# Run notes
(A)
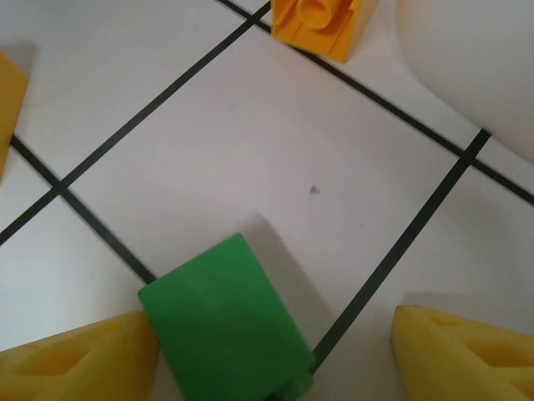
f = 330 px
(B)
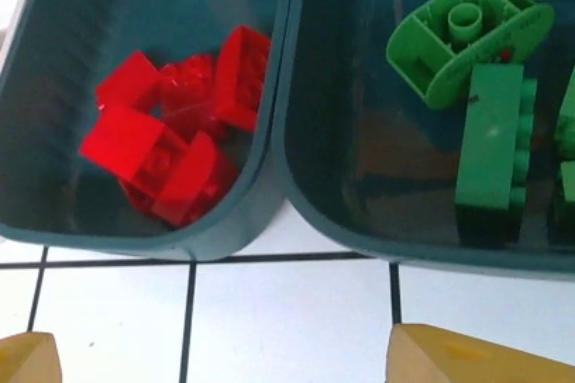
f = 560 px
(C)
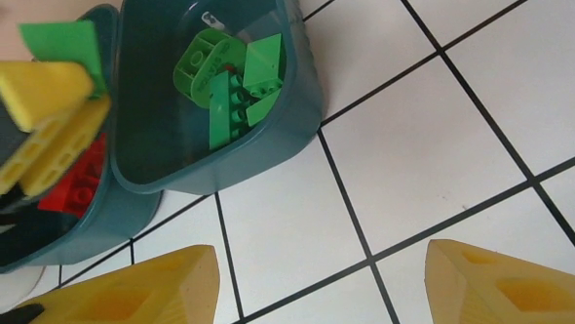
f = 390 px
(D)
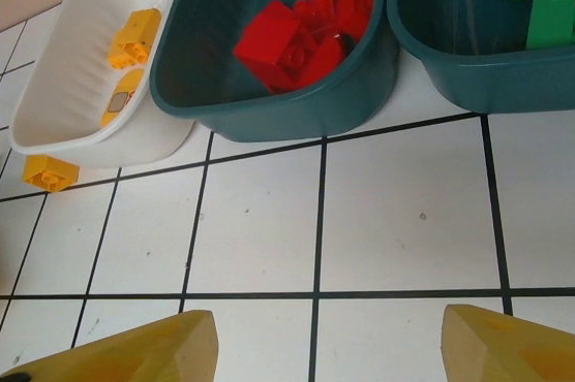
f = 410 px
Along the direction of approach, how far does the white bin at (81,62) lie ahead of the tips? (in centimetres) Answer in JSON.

{"result_cm": 33.8}

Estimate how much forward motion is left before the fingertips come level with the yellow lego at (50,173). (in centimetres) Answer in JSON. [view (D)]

{"result_cm": 26.2}

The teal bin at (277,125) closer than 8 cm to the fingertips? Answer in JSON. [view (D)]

{"result": false}

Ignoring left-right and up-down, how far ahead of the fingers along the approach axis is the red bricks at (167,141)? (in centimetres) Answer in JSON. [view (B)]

{"result_cm": 17.0}

